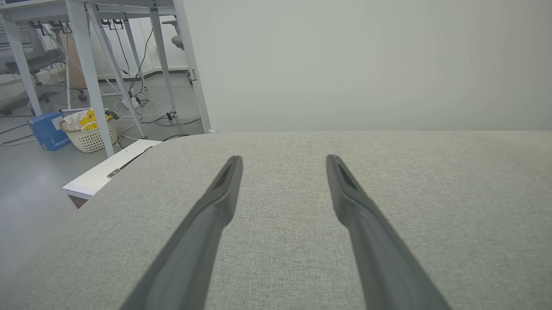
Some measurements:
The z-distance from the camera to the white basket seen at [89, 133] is 120.8 centimetres.
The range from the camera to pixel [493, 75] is 56.6 centimetres.
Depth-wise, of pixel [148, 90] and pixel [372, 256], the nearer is pixel [372, 256].
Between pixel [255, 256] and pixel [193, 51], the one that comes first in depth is pixel [255, 256].
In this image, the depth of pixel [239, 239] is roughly 24.0 centimetres.
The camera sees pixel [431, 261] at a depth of 20.4 centimetres.
